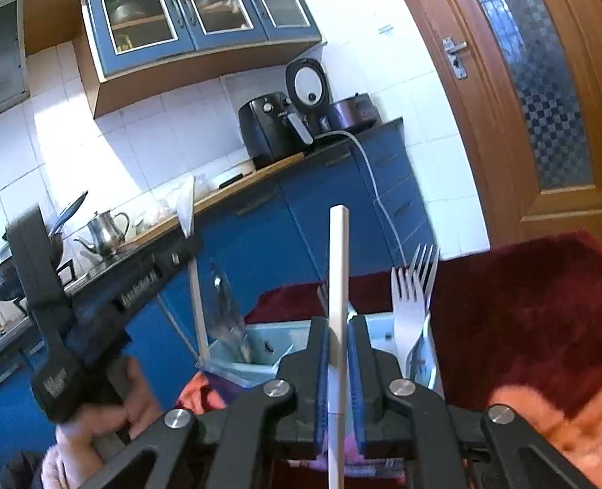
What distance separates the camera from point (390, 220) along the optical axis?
1.311 meters

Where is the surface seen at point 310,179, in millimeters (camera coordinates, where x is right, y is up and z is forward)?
(29, 213, 1041)

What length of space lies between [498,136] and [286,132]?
858 millimetres

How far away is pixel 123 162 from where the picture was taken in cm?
110.9

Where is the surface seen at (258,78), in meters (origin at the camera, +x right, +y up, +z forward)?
(-0.237, 0.851, 1.503)

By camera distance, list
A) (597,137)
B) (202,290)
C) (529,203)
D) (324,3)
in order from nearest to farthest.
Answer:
(202,290)
(597,137)
(529,203)
(324,3)

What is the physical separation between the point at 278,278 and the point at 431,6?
121.1 centimetres

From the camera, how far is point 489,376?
230 mm

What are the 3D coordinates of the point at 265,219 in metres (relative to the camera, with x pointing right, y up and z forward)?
(-0.102, 0.071, 0.927)

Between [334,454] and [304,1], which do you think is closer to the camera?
[334,454]

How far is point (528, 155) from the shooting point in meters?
1.023

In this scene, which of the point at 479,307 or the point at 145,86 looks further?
the point at 145,86

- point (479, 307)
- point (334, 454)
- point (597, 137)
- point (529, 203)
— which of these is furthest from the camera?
point (529, 203)

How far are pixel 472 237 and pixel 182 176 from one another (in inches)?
53.55

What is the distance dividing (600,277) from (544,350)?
0.395 feet

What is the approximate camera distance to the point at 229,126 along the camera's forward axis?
4.625 ft

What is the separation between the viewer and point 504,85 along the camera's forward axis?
95.5 centimetres

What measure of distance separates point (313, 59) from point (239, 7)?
483 millimetres

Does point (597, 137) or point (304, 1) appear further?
point (304, 1)

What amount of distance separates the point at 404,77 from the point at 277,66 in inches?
28.08

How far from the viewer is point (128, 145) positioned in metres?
1.121

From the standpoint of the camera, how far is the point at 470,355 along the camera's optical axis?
26.5 centimetres

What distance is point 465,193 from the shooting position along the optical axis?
4.403 feet
